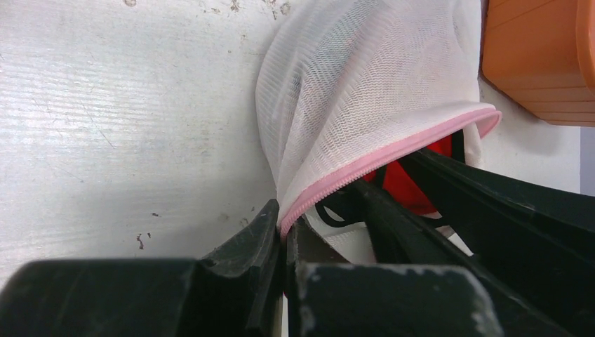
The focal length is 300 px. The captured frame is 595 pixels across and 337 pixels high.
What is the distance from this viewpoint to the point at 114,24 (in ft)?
0.518

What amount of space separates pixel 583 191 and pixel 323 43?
0.706m

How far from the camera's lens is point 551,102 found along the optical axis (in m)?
0.350

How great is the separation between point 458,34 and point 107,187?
19.1cm

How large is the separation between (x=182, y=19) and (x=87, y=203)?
115mm

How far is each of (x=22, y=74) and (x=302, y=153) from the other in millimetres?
136

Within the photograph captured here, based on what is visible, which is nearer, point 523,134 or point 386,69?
point 386,69

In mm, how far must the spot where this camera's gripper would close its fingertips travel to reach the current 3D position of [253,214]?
59

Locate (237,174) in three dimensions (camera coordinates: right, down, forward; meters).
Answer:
(-0.038, 0.001, 0.196)

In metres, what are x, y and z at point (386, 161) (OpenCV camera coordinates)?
(0.030, -0.004, 0.102)

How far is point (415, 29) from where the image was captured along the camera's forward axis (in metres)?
0.131

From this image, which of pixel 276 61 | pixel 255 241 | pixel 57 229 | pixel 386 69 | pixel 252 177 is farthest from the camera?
pixel 252 177

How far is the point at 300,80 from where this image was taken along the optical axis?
0.428ft

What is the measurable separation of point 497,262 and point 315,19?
13.7cm

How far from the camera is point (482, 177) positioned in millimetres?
132

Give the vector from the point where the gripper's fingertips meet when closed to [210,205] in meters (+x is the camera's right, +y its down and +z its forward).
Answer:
(-0.047, 0.003, 0.038)

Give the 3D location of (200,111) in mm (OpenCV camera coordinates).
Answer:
(-58, -37, 183)

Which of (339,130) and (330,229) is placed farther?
(330,229)

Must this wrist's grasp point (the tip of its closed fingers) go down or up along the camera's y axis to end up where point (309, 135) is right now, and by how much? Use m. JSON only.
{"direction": "up", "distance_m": 0.032}

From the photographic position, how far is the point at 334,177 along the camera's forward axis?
0.099 metres

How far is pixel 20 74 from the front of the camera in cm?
13.8

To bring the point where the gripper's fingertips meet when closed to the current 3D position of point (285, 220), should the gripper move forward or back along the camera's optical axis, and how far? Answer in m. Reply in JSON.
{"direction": "back", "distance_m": 0.043}

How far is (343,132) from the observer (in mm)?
109

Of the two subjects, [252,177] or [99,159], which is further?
[252,177]

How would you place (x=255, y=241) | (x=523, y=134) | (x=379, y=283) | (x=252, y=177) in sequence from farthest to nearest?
(x=523, y=134) → (x=252, y=177) → (x=255, y=241) → (x=379, y=283)

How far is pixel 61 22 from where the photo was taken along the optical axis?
146mm

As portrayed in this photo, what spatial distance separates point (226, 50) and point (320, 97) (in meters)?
0.098
